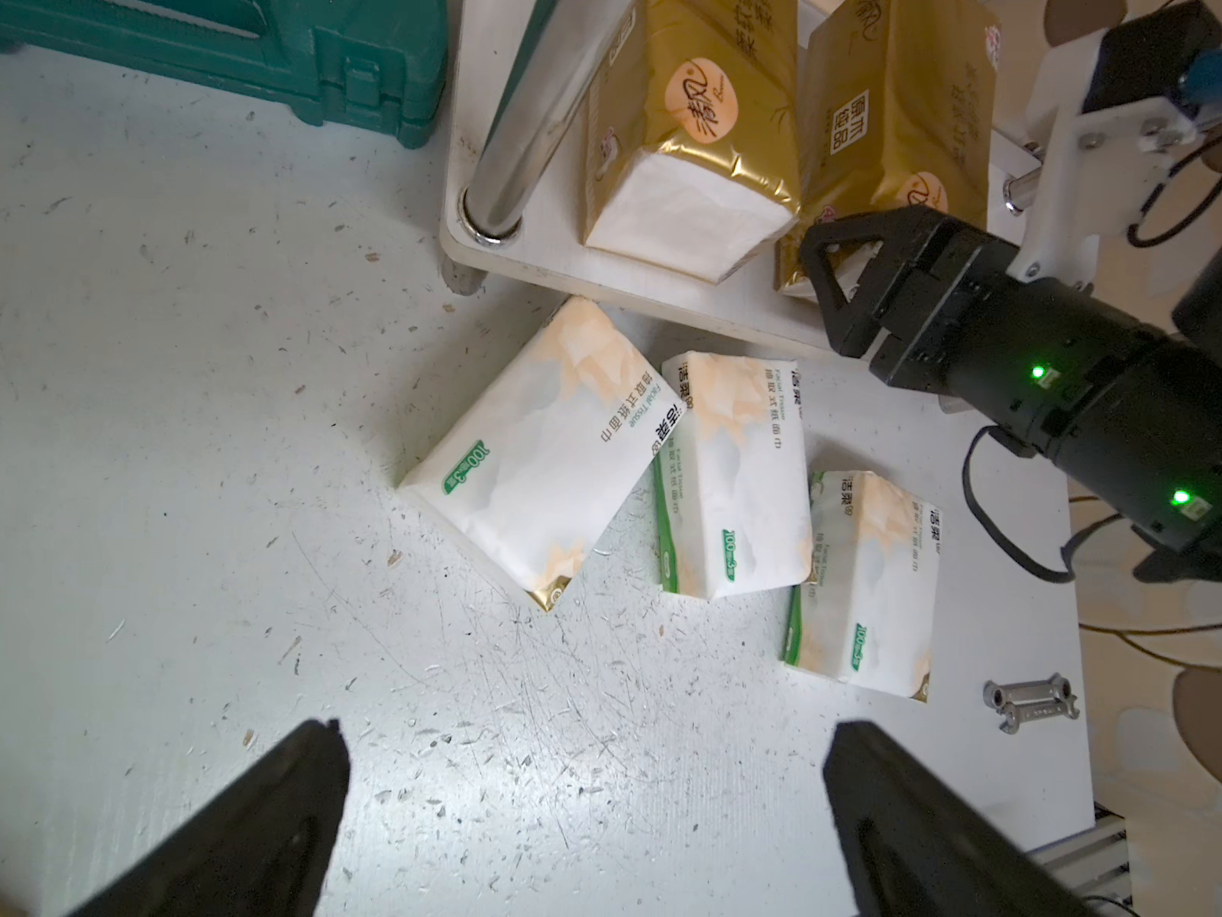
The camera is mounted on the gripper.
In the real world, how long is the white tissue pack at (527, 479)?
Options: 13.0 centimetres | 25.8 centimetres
13.0 centimetres
